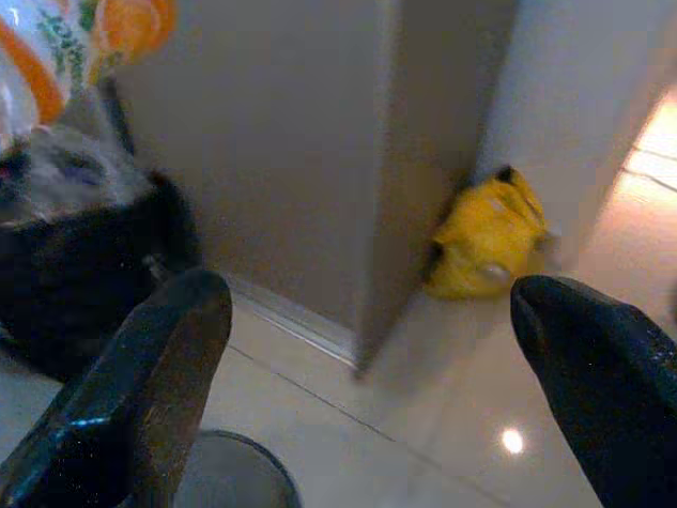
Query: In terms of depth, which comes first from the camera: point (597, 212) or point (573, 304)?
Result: point (573, 304)
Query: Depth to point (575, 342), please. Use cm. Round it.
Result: 8 centimeters
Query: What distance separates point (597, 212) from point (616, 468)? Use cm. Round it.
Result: 97 centimeters
